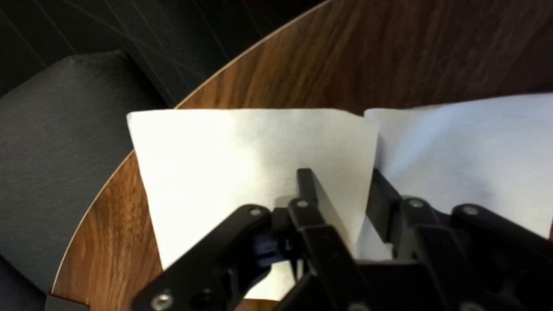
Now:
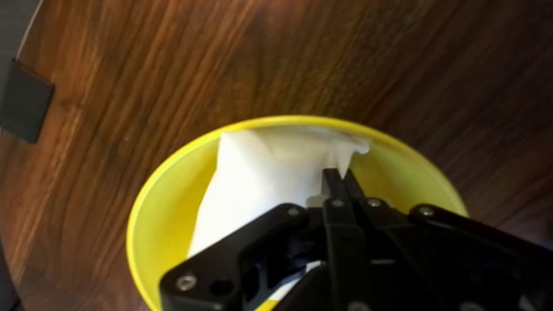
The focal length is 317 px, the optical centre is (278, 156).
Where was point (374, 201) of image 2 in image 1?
on the gripper
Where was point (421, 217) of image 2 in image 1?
on the gripper
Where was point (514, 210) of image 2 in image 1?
out of view
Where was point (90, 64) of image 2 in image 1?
[119, 285]
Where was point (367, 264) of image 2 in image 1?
on the gripper
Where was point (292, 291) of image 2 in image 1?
on the gripper
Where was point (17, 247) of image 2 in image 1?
out of view
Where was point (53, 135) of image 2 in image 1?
out of view
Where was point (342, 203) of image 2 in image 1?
on the gripper
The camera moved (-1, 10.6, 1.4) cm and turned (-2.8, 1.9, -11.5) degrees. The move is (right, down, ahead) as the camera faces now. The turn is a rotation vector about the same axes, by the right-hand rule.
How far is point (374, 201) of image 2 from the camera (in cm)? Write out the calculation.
In image 1: it moves with the camera, so can't triangulate
Estimated depth: about 12.9 cm
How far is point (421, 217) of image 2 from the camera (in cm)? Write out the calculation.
In image 1: it moves with the camera, so can't triangulate
Estimated depth: about 11.7 cm
